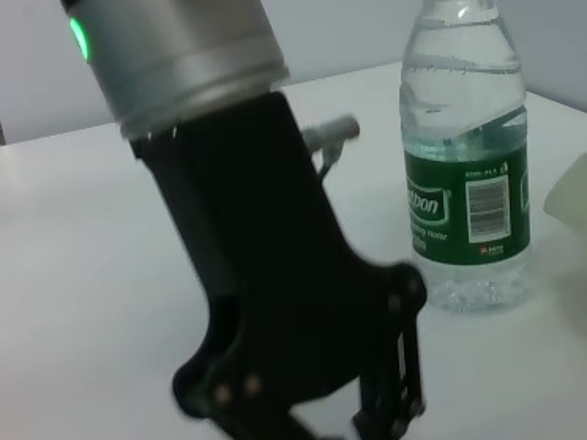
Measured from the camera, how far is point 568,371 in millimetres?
409

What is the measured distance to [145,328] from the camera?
495 mm

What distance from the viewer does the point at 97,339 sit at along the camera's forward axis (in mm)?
491

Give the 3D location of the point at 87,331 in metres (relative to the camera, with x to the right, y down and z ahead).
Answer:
(-0.103, 0.056, 0.500)

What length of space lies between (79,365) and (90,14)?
24.3cm

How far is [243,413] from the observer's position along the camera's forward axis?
27.7cm

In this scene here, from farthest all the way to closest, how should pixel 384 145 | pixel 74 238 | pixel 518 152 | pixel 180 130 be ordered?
pixel 384 145 → pixel 74 238 → pixel 518 152 → pixel 180 130

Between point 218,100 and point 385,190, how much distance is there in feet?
1.21

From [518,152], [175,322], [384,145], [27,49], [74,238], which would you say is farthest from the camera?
[27,49]

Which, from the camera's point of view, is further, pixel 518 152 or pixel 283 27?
pixel 283 27

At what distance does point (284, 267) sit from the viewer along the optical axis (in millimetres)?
278

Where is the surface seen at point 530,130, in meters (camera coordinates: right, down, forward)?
(0.176, -0.067, 0.694)

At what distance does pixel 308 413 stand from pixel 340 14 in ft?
1.83

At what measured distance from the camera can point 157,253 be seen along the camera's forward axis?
0.58m

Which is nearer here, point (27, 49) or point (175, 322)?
point (175, 322)

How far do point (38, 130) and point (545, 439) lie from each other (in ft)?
1.90

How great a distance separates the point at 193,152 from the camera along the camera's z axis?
267 mm

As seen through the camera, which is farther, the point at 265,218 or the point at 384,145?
the point at 384,145

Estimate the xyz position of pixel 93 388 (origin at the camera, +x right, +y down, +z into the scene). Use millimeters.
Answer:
(-89, 76, 449)

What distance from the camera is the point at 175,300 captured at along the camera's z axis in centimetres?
51.9

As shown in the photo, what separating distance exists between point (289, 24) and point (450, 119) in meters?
0.48

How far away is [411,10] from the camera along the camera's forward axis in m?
0.91
